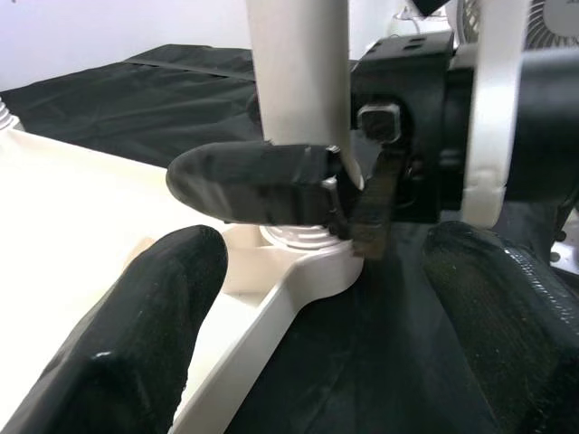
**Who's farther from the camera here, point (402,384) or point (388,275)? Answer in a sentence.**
It would be point (388,275).

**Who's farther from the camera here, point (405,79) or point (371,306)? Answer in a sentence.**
It would be point (371,306).

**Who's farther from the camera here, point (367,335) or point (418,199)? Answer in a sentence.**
It would be point (367,335).

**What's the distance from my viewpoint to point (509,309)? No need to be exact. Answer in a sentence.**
It's 66mm away.

